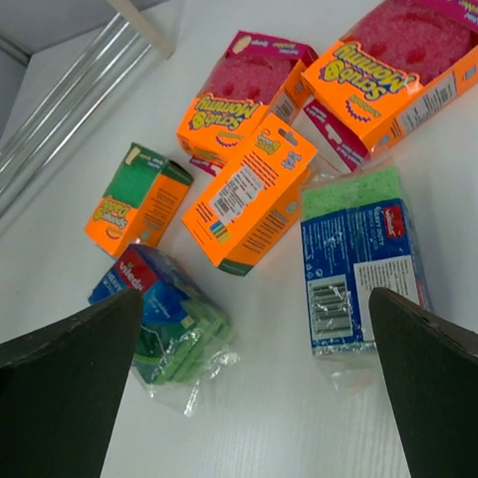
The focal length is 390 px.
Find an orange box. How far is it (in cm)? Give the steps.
Pixel: (248, 189)
Edge pixels: (208, 256), (305, 138)
Apparent span = √((305 - 208)² + (256 - 138)²) = 153 px
True span ≈ 13.1 cm
Distance = focal length × true span / apparent span = 390 × 13.1 / 153 = 33.4 cm
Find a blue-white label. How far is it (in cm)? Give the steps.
Pixel: (361, 254)
Edge pixels: (355, 208), (371, 342)
Apparent span = √((371 - 355)² + (342 - 208)²) = 135 px
True span ≈ 8.8 cm
Distance = focal length × true span / apparent span = 390 × 8.8 / 135 = 25.4 cm
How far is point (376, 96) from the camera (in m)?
0.314
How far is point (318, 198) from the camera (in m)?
0.287
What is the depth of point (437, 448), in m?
0.092
